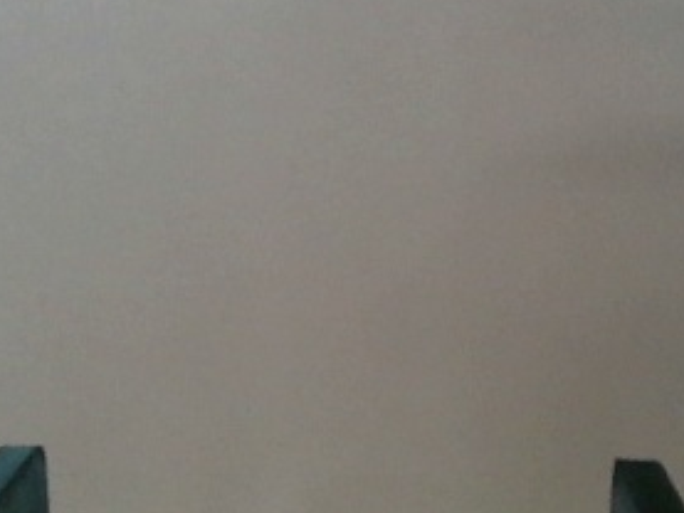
Estimate the real-world distance between the spot at (11, 477) and the spot at (297, 171). Measure in millimetres. Answer: Looks like 522 mm.
Can you tell how far the spot at (11, 477) is from the camera in millimetres? Answer: Somewhere near 145 mm.
What is the depth value of the spot at (297, 171) in millimetres? Answer: 659 mm from the camera.
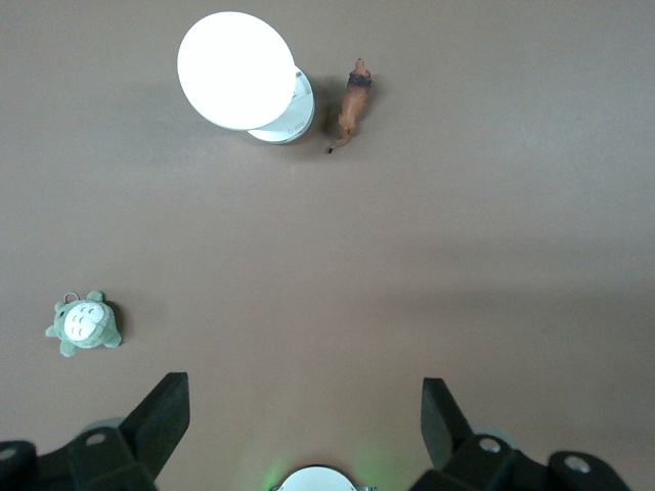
Estimate the real-world distance between the spot at (567, 38) and the spot at (434, 314). Measure in millimetres. Answer: Looks like 470 mm.
Can you tell how far the spot at (362, 181) is from the camera in millimetres? Answer: Somewhere near 631 mm.
What is the depth value of the spot at (52, 435) in millimetres? Answer: 714 mm from the camera.
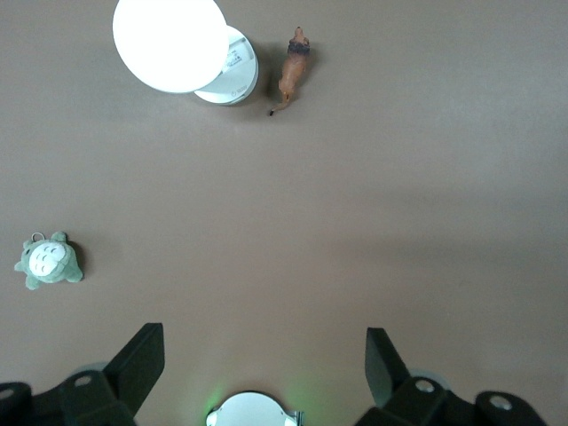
Estimate the real-world distance between the spot at (15, 345) and the spot at (417, 383). Measure in millimetres. Answer: Looks like 878 mm.
Can you tell how far the spot at (516, 43) is from the camera in millimetres? Answer: Somewhere near 547 mm.
What is the depth value of the spot at (417, 383) in millimetres? Answer: 106 mm from the camera.
